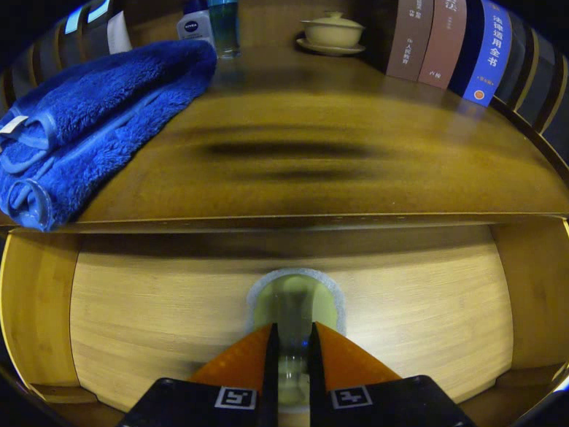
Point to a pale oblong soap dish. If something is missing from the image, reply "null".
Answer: null
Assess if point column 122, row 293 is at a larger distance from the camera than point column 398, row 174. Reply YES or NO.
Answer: YES
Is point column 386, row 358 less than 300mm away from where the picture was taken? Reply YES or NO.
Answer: YES
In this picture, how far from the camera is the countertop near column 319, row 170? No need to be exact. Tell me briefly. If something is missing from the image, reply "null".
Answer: From the viewpoint of this photo, the countertop near column 319, row 170 is 97mm away.
